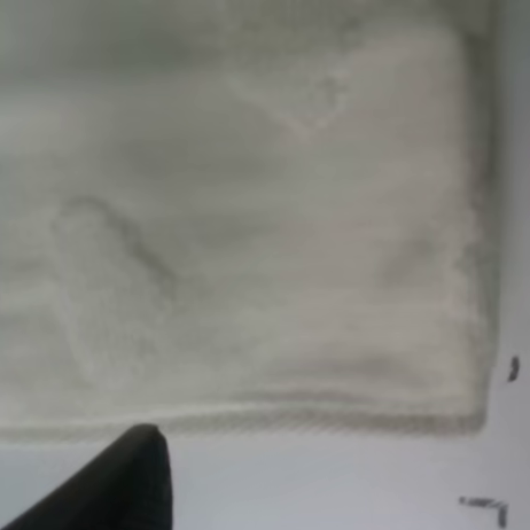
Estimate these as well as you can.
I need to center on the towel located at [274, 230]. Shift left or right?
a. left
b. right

a

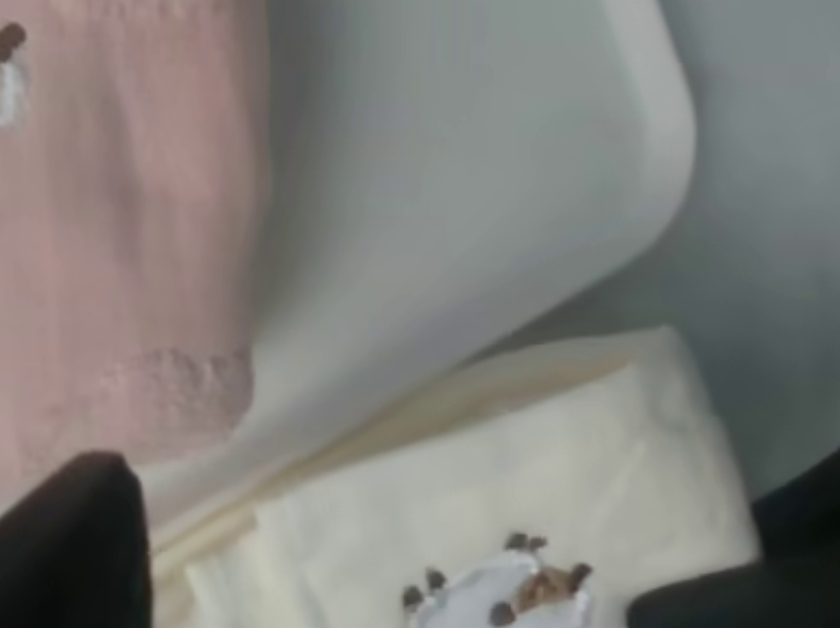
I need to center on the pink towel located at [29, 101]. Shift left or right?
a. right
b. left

b

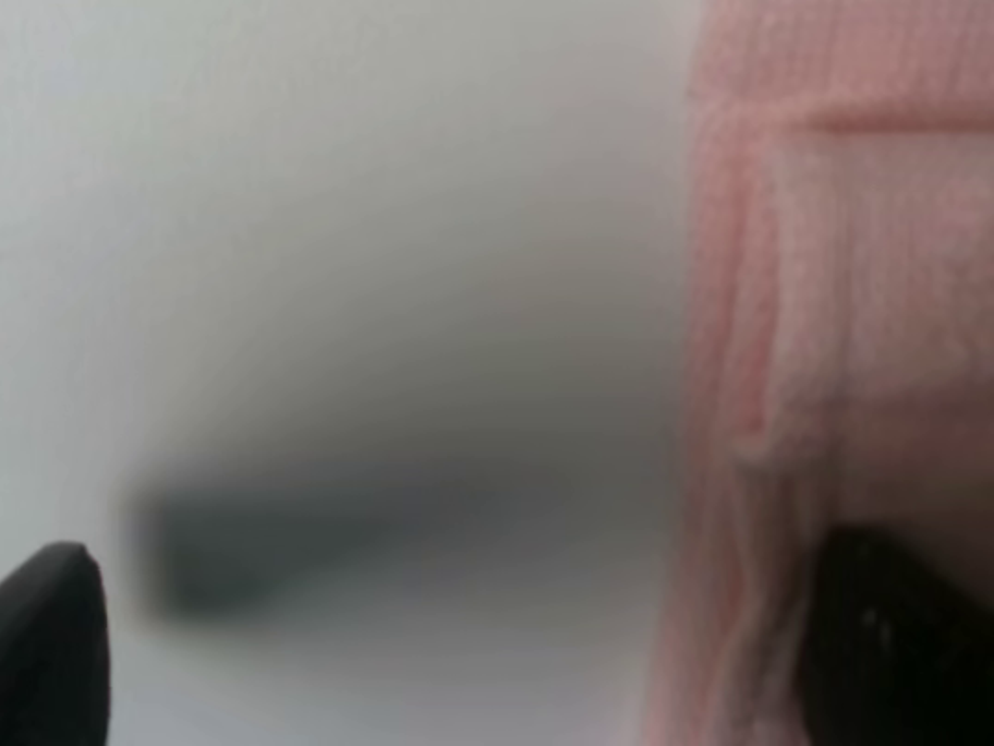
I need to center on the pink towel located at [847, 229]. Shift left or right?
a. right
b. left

a

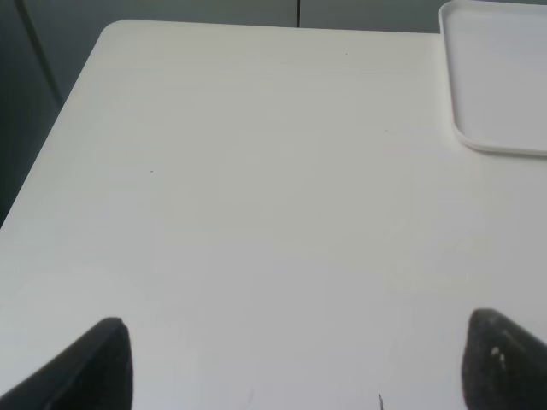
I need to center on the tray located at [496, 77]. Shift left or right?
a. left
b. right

b

